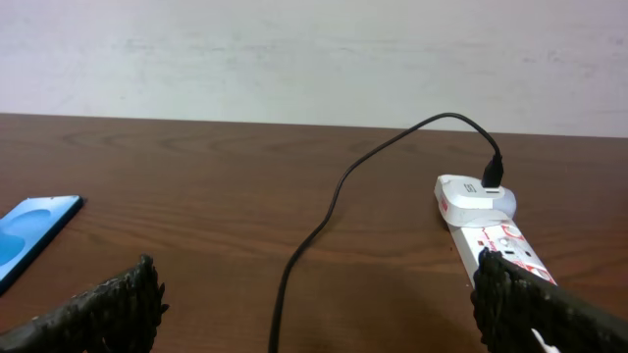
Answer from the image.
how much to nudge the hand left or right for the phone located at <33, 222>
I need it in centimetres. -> left: 32.7
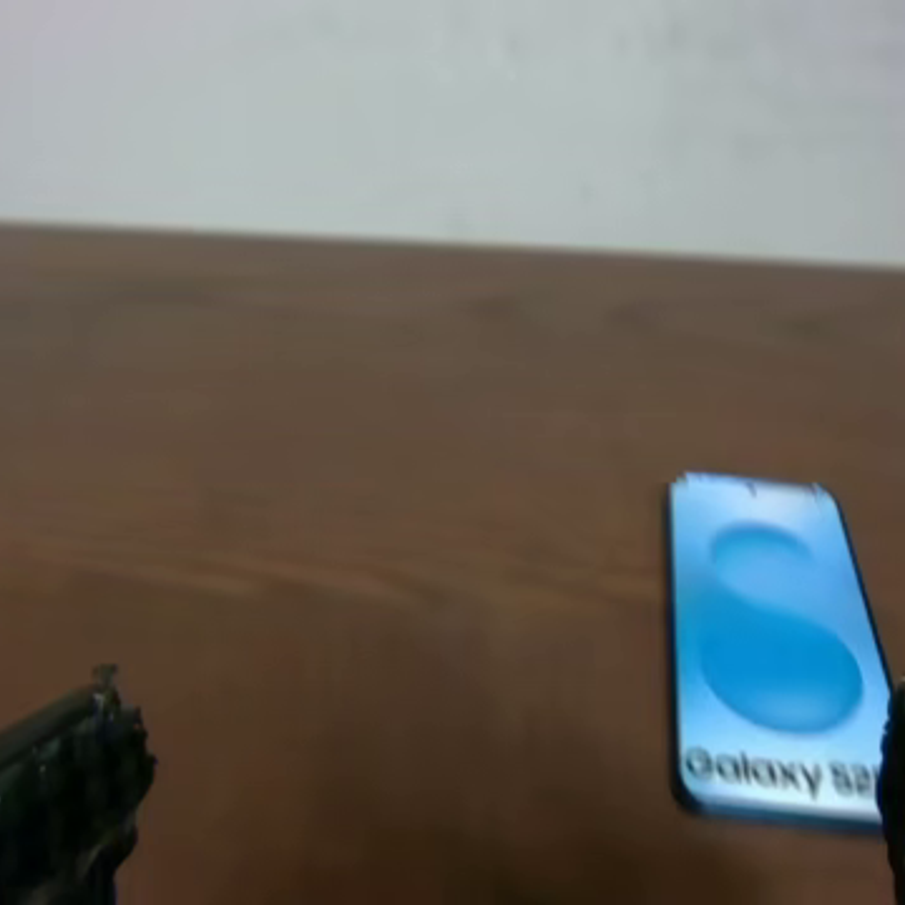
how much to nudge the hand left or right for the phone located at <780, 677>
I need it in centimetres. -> right: 8.8
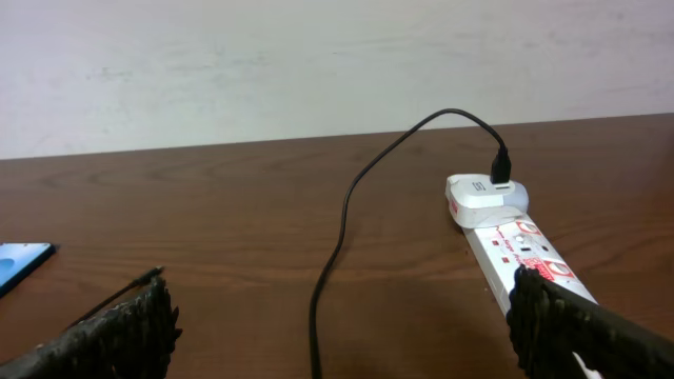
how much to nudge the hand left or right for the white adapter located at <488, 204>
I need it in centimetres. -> right: 14.5
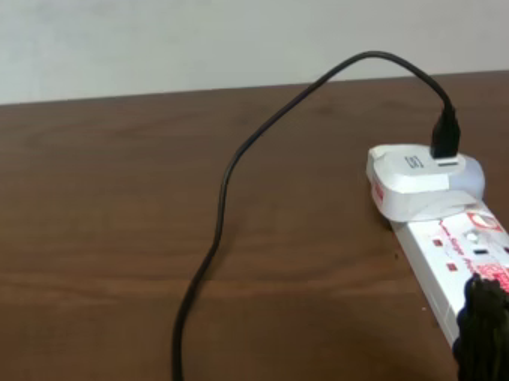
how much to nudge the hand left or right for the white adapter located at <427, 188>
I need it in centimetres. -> right: 14.5
